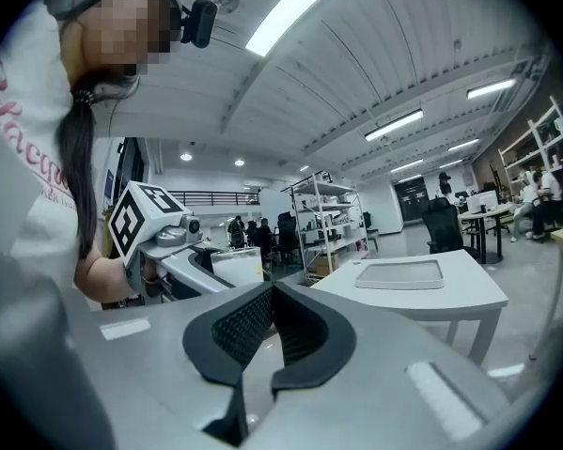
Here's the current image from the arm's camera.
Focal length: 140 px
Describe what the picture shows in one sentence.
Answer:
A fisheye view past dark gripper jaws shows a person with a long ponytail beside a black-and-white patterned cube, with a white table, shelves and other people in a bright workspace behind.
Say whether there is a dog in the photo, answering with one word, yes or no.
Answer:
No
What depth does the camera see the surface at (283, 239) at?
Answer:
The depth is 2.36 m.
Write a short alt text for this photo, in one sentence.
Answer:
A gripper's wide-angle view of a large indoor workspace with white tables, shelves and people.
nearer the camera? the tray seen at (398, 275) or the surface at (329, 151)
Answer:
The tray seen at (398, 275).
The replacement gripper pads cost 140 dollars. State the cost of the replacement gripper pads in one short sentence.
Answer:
The replacement gripper pads cost 140 dollars.
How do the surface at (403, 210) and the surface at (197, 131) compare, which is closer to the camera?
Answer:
I'd say the surface at (197, 131).
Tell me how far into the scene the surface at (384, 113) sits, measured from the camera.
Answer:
Estimated at 1.27 m.
